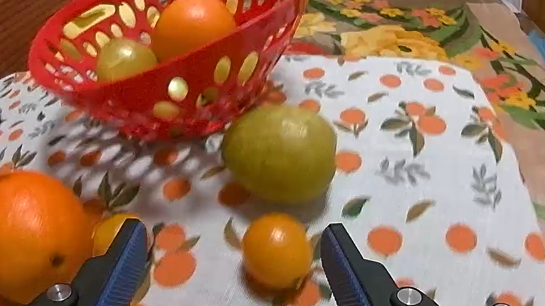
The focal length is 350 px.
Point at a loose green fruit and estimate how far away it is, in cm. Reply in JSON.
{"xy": [279, 153], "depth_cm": 18.2}
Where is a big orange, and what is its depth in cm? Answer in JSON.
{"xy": [29, 234], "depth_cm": 13.8}
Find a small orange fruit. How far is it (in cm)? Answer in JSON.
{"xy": [278, 250], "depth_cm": 15.7}
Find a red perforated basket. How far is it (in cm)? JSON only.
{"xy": [232, 80], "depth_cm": 20.9}
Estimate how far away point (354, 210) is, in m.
0.200
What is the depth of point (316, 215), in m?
0.202
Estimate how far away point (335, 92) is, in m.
0.293
